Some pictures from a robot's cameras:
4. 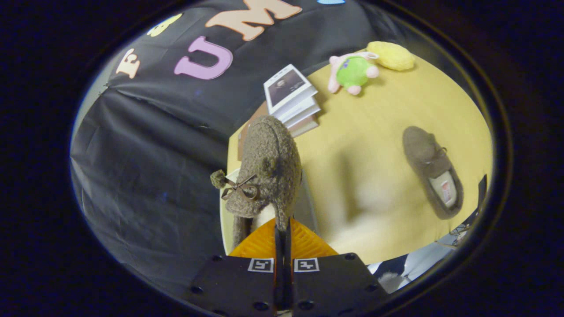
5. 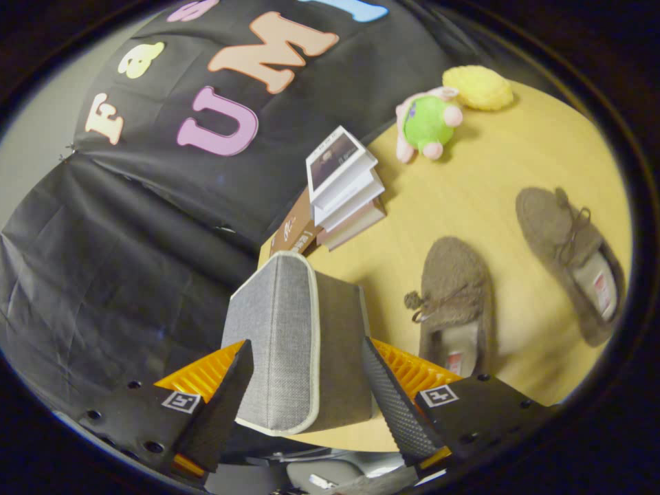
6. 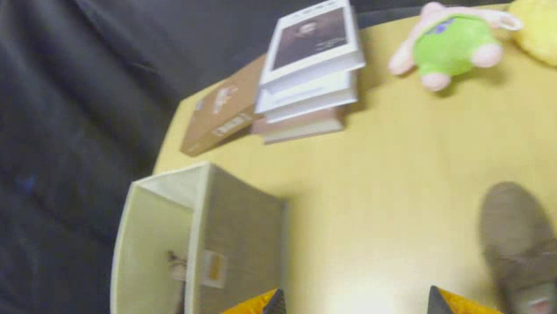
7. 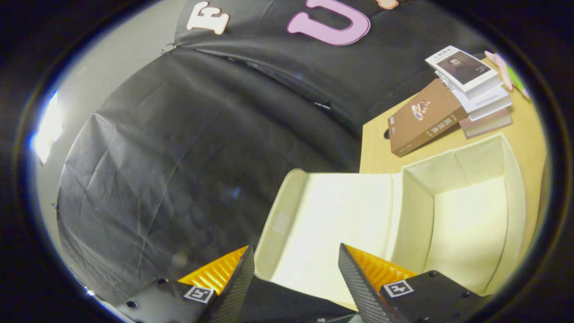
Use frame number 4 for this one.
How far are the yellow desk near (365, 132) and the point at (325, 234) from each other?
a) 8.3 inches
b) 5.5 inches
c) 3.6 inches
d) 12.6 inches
d
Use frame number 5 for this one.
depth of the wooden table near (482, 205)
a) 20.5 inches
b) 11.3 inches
b
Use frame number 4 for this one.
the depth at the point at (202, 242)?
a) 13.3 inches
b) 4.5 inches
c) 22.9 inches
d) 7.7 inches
c
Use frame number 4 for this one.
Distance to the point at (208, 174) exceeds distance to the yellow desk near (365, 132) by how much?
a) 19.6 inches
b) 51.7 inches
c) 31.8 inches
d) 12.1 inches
a
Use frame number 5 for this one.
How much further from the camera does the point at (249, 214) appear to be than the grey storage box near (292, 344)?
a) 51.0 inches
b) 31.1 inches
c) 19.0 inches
b
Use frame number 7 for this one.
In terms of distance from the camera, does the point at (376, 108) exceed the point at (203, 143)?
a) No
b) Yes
b
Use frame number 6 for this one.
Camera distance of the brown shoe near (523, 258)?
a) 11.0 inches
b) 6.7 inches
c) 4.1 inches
b
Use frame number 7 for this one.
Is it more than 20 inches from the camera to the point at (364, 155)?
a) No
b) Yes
b
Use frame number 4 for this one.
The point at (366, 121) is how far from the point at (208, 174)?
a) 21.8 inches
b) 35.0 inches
b
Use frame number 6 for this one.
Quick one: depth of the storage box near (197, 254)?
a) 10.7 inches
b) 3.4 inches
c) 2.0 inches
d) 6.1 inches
a
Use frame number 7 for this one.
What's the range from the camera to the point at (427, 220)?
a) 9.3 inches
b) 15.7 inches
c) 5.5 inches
a
